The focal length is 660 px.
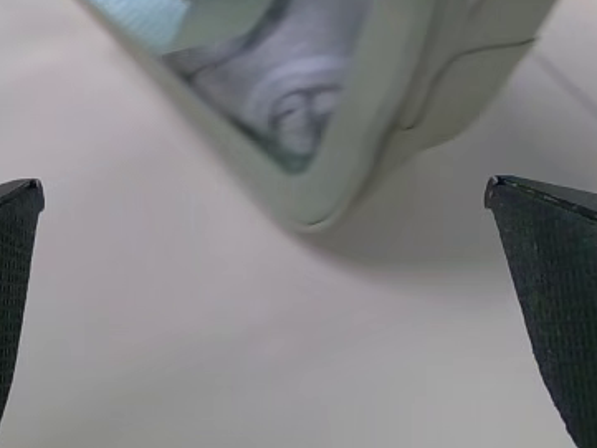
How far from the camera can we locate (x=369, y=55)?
197 mm

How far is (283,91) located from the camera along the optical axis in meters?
0.24

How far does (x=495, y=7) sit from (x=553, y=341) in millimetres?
133

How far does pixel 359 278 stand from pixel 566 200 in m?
0.18

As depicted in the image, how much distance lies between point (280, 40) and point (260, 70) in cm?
1.4

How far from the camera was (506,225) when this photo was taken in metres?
0.10

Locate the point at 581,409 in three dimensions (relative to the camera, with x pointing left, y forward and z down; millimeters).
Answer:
(-33, 84, 22)

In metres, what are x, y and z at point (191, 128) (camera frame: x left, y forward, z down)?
(0.050, 0.301, -0.045)

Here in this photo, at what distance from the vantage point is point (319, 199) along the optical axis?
0.808ft

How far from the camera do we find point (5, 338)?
0.08 meters

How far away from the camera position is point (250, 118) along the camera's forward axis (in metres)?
0.25

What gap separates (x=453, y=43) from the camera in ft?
0.64

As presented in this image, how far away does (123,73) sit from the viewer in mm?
312

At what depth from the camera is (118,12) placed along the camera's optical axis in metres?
0.24

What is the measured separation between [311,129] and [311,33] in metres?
0.04

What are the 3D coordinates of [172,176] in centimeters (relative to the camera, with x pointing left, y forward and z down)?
(5.6, 28.6, -2.1)
